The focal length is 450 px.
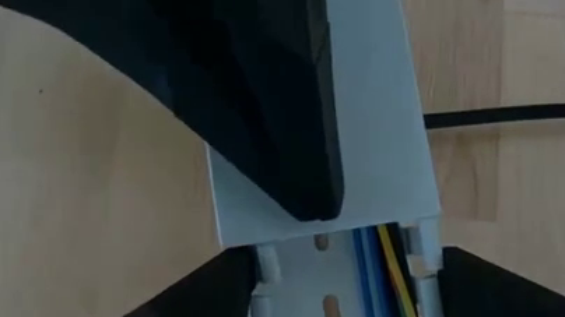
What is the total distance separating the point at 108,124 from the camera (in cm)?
15.6

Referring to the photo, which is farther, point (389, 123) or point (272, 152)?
point (389, 123)

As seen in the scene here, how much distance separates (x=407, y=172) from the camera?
9.8 centimetres

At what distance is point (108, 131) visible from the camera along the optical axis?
15.5 cm

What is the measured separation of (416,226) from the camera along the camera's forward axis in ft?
0.330

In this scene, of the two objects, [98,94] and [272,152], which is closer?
[272,152]

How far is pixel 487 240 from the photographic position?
14.5cm

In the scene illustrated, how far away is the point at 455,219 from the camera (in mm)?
146

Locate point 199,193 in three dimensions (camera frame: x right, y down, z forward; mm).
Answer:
(-27, 12, 152)

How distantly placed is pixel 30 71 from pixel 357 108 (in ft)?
0.384

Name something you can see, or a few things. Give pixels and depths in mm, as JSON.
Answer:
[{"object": "white lid", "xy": [375, 98], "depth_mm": 101}]

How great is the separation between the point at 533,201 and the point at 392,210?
8.0cm

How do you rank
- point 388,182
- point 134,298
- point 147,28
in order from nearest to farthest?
point 147,28, point 388,182, point 134,298

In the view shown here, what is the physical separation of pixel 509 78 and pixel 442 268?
0.089 meters

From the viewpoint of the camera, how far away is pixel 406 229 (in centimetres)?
10.3

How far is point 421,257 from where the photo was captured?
3.93 inches

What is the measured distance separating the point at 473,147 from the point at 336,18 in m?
0.076

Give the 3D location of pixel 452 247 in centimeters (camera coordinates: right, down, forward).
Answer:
(3.9, 2.1, 10.1)
